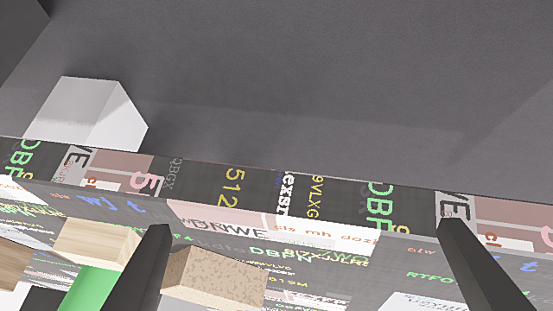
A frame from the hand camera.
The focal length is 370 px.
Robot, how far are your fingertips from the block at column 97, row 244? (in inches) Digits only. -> 7.4
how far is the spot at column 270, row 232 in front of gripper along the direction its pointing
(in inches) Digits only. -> 2.1
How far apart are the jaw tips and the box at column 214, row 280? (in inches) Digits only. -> 6.3
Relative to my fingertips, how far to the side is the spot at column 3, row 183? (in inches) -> 7.2 to the left
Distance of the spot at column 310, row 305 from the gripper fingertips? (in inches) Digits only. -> 11.8
